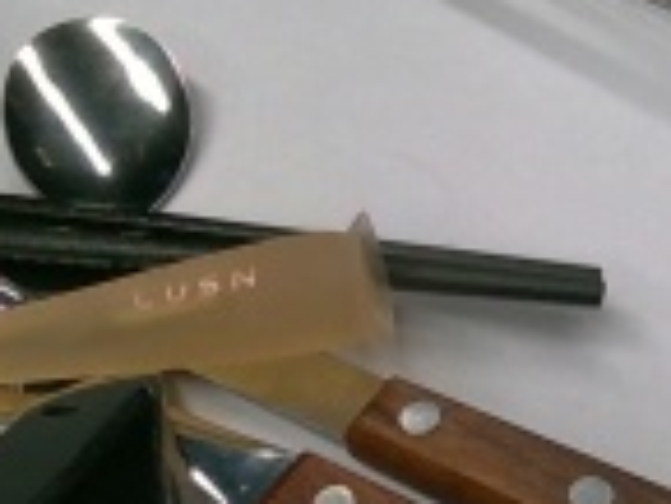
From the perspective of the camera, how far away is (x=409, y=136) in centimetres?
20.4

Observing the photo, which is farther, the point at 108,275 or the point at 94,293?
the point at 108,275

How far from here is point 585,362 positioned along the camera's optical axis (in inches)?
6.13

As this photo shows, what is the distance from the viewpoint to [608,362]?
15.5 cm

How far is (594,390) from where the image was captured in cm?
15.2

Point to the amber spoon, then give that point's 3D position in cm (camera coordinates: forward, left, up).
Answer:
(136, 325), at (15.4, 2.9, -1.1)

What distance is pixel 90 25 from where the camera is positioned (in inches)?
8.57

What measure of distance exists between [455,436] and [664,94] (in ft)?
0.323

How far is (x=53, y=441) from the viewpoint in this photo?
0.080m

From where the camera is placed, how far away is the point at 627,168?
18.7cm

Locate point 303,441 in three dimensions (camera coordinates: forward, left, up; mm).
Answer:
(152, 5, -29)

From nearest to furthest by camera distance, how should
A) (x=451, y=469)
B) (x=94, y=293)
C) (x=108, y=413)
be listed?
(x=108, y=413) < (x=451, y=469) < (x=94, y=293)

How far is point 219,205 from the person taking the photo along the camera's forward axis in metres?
0.197

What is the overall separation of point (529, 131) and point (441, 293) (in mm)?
48

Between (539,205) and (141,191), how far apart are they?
7.6cm

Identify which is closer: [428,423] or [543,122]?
[428,423]

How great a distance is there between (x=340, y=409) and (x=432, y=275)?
0.030 meters

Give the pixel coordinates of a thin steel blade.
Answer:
(233, 469)

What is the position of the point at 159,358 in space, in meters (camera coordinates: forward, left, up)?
(0.155, 0.026, -0.016)
